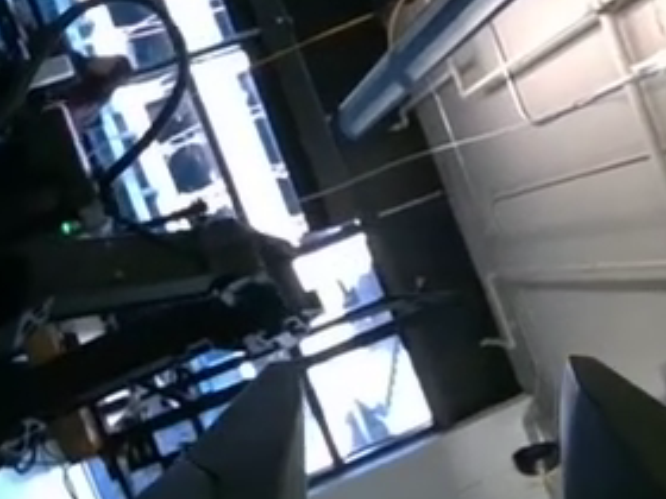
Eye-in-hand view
Farther one, the spot at pixel <533, 409> or the spot at pixel <581, 43>?
A. the spot at pixel <581, 43>
B. the spot at pixel <533, 409>
B
The spot at pixel <355, 274> is how far from the camera?
A. 1182 centimetres
B. 297 centimetres
C. 745 centimetres
D. 470 centimetres
D
How far is the spot at pixel <269, 29> from where the picture was taken?
A. 456 centimetres
B. 240 centimetres
A
How far is the spot at pixel <529, 343> from me, looking through this camera?
A. 248 centimetres
B. 478 centimetres
C. 921 centimetres
B
